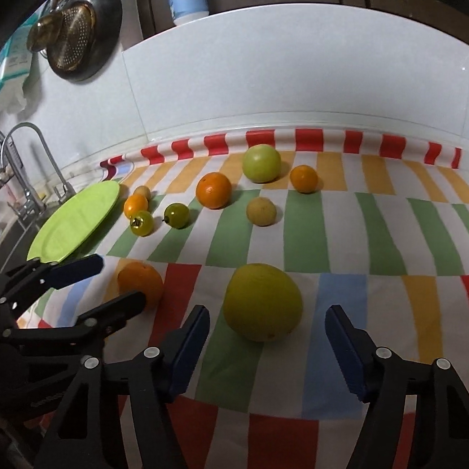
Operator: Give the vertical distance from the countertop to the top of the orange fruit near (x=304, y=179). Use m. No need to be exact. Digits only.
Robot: 0.03
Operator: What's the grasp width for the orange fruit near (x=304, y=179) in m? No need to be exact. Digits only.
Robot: 0.03
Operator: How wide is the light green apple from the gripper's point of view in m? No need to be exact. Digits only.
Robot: 0.05
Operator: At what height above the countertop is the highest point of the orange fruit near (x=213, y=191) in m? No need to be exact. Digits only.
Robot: 0.03
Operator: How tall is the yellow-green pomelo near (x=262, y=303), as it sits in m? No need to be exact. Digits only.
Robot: 0.04
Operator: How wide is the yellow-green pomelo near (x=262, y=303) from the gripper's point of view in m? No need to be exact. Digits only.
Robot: 0.05
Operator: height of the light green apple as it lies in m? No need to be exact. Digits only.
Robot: 0.04
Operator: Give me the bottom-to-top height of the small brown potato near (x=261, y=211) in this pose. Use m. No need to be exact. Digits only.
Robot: 0.02
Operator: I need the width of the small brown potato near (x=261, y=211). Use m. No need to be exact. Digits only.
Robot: 0.03
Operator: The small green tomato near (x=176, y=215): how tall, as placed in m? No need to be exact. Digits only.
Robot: 0.02
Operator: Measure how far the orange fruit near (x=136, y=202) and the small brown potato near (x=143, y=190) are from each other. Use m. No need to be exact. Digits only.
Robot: 0.04
